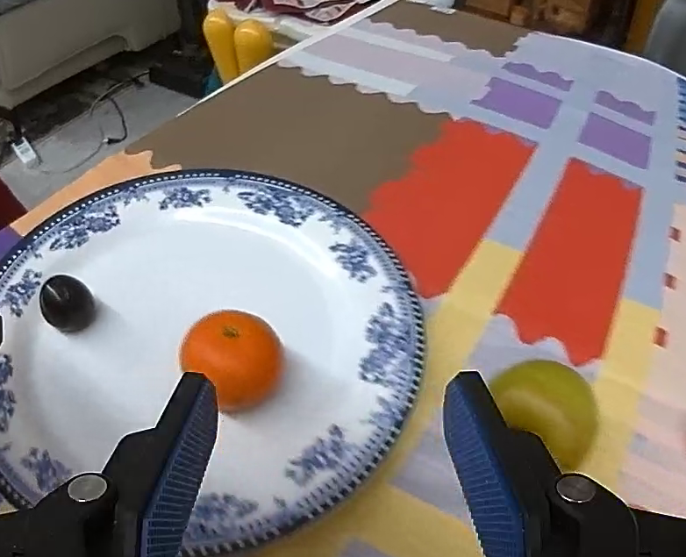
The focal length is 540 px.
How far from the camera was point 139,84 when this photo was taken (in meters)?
1.909

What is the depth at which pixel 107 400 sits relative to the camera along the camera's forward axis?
0.696ft

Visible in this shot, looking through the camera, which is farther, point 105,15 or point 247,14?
point 105,15

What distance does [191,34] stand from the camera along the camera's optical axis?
180.7 cm

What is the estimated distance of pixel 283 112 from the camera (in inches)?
15.18

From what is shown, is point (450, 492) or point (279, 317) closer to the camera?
point (450, 492)

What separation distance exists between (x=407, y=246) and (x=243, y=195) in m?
0.095

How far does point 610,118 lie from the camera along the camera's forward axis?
0.413 meters

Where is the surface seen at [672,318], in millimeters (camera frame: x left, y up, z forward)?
(-182, -25, 259)

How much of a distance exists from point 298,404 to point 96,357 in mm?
96

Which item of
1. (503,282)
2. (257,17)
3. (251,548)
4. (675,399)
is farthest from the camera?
(257,17)

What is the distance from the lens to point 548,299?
0.268m

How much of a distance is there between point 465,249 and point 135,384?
0.599 ft

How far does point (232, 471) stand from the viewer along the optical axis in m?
0.192

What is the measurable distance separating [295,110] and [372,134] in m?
0.064

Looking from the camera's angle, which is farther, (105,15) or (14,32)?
(105,15)

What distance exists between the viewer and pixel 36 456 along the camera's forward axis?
0.183 meters

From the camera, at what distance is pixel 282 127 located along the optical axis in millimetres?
370

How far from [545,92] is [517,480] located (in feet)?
1.414

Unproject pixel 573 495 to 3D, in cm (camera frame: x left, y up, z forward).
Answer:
(-3.7, -3.5, 7.6)

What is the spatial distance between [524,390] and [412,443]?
0.054 meters

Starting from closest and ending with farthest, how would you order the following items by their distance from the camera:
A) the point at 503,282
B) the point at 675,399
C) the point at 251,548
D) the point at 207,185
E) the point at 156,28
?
the point at 251,548, the point at 675,399, the point at 503,282, the point at 207,185, the point at 156,28

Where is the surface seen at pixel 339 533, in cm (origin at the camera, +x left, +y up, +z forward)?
(0.1, -9.5, 18.5)
